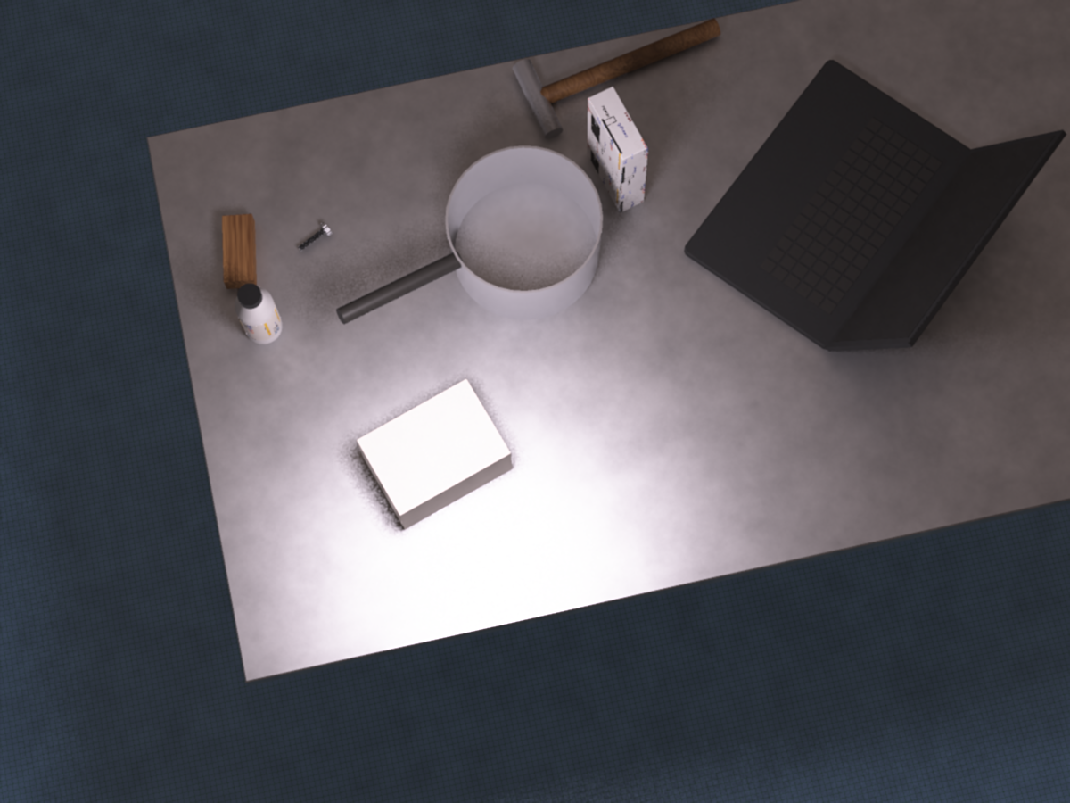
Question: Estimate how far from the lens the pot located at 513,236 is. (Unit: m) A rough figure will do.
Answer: 2.8 meters.

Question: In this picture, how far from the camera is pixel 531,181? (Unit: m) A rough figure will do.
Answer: 2.8 meters.

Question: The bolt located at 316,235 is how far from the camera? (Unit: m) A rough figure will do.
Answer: 2.8 meters.

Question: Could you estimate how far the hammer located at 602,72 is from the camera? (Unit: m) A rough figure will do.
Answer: 2.8 meters.

